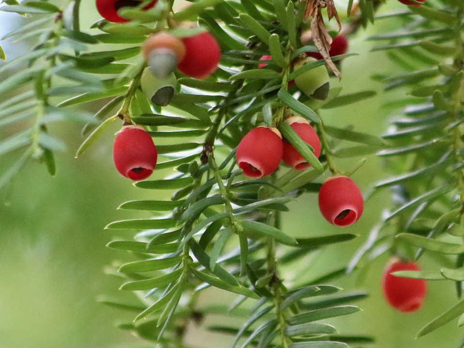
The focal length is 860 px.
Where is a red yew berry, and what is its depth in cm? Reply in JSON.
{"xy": [117, 1], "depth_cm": 17.9}
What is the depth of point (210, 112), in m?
0.205
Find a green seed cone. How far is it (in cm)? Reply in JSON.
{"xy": [313, 81], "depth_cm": 19.2}
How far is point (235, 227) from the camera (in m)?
0.190
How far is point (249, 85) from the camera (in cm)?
20.3
